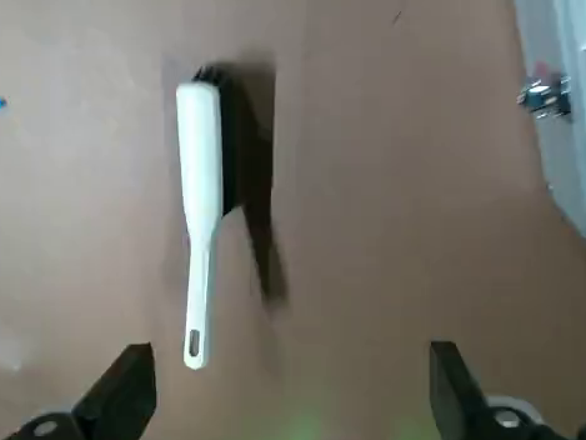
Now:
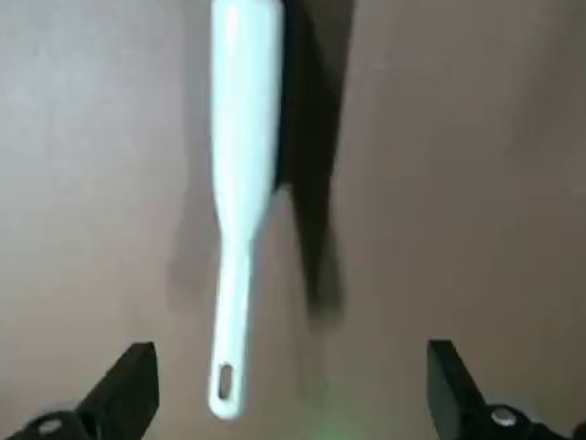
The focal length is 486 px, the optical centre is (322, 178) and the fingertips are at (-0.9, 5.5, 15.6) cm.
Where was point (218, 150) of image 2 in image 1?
[184, 187]
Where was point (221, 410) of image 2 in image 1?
[192, 363]
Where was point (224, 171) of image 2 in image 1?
[189, 201]
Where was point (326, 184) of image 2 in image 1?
[268, 208]
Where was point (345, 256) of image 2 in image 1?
[286, 261]
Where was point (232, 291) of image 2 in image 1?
[197, 280]
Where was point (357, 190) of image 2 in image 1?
[291, 212]
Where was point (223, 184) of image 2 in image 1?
[188, 209]
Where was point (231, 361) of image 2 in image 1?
[198, 328]
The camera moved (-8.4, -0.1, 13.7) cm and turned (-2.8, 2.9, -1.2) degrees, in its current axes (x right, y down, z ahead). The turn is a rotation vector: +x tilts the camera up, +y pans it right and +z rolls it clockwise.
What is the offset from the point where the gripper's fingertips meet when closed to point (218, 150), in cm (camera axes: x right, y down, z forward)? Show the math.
In image 1: (184, 187)
Lens distortion: small
Without the rotation = (184, 187) rotated by (2.8, -2.9, 1.2) degrees = (157, 160)
Parallax in x = 157 - 218 = -61 px
Pixels from centre = 157 - 322 = -165 px
Depth = (focal length * move right - pixels from centre * move ahead) / parallax = (486 * (-8.4) - (-165) * 13.7) / (-61) = (-4082.4 - (-2260.5)) / (-61) = -1821.9 / (-61) = 29.9 cm
Right of the camera = (x - centre x) * depth / focal length = (218 - 322) * 29.9 / 486 = -6.4 cm
Down from the camera = (y - centre y) * depth / focal length = (150 - 178) * 29.9 / 486 = -1.7 cm
Offset = (right, down, depth) - fingertips = (-6.4, -1.7, 29.9) - (-0.9, 5.5, 15.6) = (-5.5, -7.2, 14.3) cm
Between the fingers? no
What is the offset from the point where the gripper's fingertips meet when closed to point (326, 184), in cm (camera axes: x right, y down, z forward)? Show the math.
In image 1: (268, 208)
Lens distortion: small
Without the rotation = (268, 208) rotated by (2.8, -2.9, 1.2) degrees = (243, 183)
Parallax in x = 243 - 326 = -83 px
Pixels from centre = 243 - 322 = -79 px
Depth = (focal length * move right - pixels from centre * move ahead) / parallax = (486 * (-8.4) - (-79) * 13.7) / (-83) = (-4082.4 - (-1082.3)) / (-83) = -3000.1 / (-83) = 36.1 cm
Right of the camera = (x - centre x) * depth / focal length = (326 - 322) * 36.1 / 486 = 0.3 cm
Down from the camera = (y - centre y) * depth / focal length = (184 - 178) * 36.1 / 486 = 0.4 cm
Offset = (right, down, depth) - fingertips = (0.3, 0.4, 36.1) - (-0.9, 5.5, 15.6) = (1.2, -5.1, 20.5) cm
Between the fingers? no
